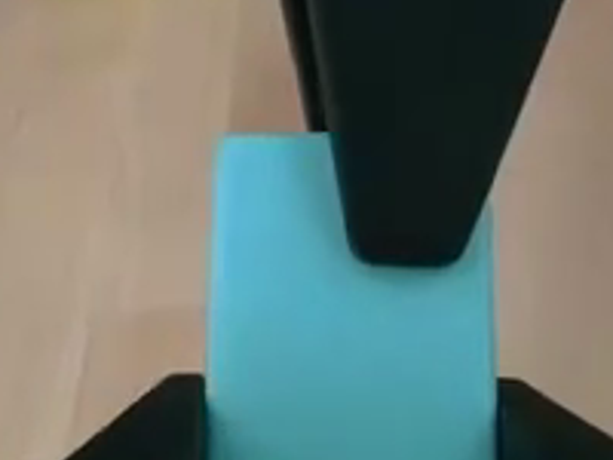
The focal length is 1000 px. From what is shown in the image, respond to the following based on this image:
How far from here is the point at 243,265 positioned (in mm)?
105

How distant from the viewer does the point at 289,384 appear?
0.10 m

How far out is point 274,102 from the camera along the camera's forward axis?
1.202 feet

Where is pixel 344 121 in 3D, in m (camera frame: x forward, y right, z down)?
(0.096, 0.003, -0.010)

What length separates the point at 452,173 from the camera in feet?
0.32

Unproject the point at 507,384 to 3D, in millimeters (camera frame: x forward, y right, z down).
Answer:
(101, 20, 16)

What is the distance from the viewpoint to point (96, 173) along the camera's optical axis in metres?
0.38

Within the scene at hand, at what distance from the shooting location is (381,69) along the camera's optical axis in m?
0.09

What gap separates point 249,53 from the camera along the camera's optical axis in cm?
38.2

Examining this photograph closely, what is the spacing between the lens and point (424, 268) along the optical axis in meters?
0.10

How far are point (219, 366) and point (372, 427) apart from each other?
17 mm

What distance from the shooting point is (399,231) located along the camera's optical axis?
0.10 meters

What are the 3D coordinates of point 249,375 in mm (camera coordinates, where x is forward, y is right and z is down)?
(102, -6, 15)
